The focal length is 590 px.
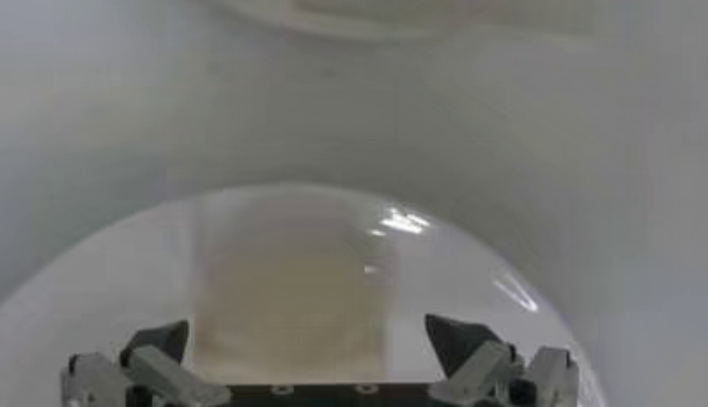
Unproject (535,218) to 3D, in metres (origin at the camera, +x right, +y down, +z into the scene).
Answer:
(0.088, 0.007, 0.299)

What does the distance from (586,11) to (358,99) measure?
133 millimetres

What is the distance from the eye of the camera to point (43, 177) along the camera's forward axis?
23.2cm

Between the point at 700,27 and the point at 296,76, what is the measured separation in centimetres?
22.4

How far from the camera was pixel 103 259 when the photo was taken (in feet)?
0.721

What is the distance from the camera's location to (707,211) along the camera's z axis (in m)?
0.329

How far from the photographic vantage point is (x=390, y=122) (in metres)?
0.279

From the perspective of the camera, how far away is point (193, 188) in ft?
0.821

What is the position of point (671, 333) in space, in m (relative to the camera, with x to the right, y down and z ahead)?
(0.162, 0.067, 0.320)

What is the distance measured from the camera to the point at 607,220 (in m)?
0.311

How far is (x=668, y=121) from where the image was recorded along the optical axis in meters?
0.325

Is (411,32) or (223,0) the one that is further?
(411,32)

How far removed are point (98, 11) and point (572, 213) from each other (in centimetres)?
24.5

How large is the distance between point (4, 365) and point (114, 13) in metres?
0.153

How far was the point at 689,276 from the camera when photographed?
325 mm

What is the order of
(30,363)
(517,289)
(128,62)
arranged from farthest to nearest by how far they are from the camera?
1. (517,289)
2. (128,62)
3. (30,363)

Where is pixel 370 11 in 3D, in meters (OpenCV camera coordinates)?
(0.007, -0.091, 0.278)

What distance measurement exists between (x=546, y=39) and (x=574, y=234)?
9.9 centimetres

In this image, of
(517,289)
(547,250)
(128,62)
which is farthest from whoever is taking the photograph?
(547,250)

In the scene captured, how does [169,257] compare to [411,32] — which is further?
[411,32]

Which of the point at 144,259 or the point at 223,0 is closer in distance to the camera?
the point at 144,259

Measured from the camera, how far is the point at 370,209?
0.254m

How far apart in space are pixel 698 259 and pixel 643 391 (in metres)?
0.075
